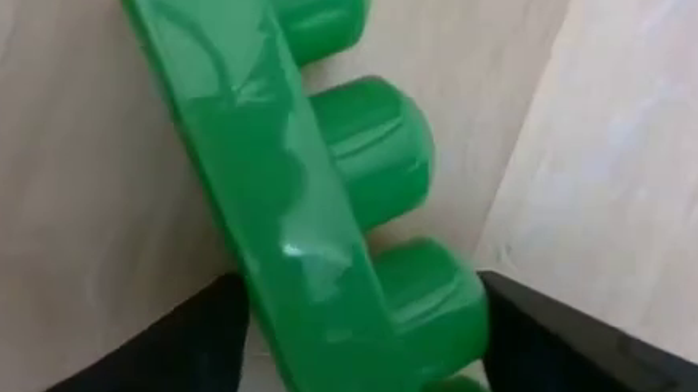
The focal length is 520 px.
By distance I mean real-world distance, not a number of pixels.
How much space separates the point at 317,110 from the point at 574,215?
0.208 ft

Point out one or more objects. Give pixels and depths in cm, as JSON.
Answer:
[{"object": "long green block", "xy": [317, 222], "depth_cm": 7.5}]

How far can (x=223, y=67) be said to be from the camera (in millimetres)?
69

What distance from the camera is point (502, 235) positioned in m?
0.110

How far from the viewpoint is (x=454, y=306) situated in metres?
0.088

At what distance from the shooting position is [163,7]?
6.6 cm

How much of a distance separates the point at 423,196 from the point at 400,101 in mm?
17

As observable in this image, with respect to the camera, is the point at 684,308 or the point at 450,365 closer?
the point at 450,365

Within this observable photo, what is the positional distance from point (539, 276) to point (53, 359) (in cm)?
10.1

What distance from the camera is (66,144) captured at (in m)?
0.090

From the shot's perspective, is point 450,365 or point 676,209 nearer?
point 450,365

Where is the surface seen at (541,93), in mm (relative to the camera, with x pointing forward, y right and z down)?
(108, 39, -21)

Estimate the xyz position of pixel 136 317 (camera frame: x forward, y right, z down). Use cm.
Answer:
(9.6, -4.2, 2.4)

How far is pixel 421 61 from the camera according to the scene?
0.102 meters

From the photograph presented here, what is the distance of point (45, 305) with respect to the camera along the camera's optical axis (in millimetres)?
92

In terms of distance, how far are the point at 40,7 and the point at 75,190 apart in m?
0.033

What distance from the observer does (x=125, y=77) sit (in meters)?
0.091

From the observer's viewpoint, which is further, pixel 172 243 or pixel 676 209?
pixel 676 209
